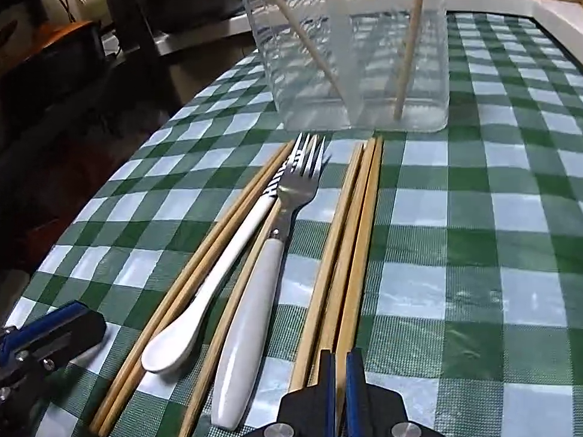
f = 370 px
[request] Set the gripper width for the white handle seen at column 238, row 367: how wide is it?
[reply] 17 mm
